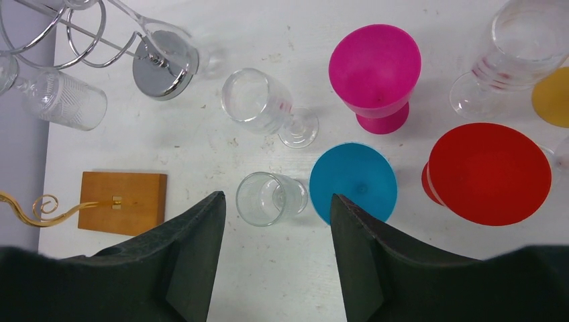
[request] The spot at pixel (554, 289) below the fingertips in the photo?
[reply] yes
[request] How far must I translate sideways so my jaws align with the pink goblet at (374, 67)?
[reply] 0.094 m to the right
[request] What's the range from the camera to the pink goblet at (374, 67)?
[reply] 0.286 m
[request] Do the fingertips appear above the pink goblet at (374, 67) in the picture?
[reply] no
